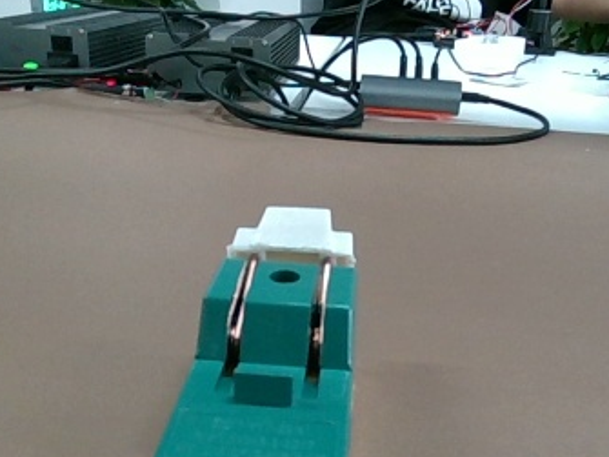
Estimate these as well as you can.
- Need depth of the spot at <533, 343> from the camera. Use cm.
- 26.8 cm
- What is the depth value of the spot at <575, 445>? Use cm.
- 21.0 cm
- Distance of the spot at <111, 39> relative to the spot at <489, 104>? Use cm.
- 39.2 cm
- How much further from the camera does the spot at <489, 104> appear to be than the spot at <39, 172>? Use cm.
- 24.3 cm
